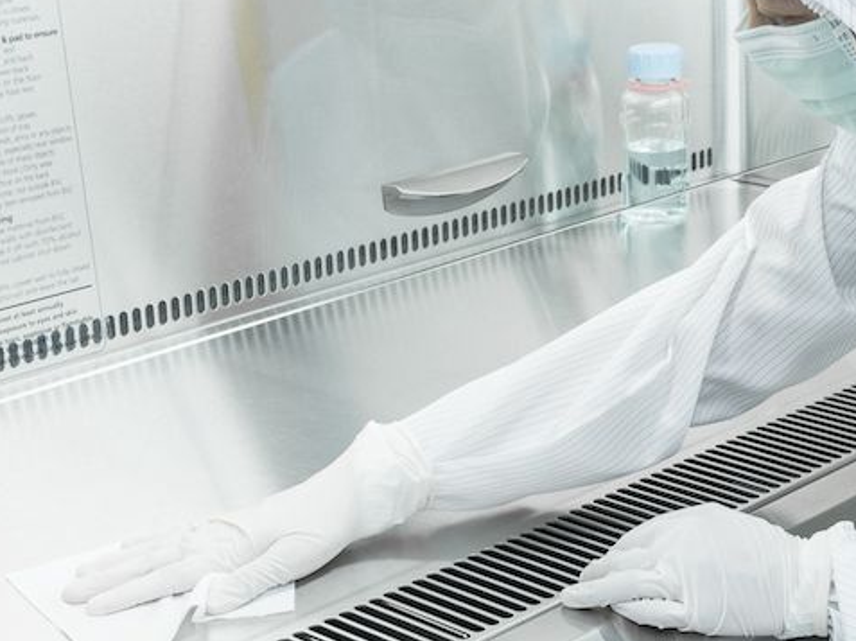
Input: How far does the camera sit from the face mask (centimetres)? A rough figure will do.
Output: Around 154 centimeters.
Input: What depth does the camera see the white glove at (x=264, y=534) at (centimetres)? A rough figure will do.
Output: Around 157 centimeters.
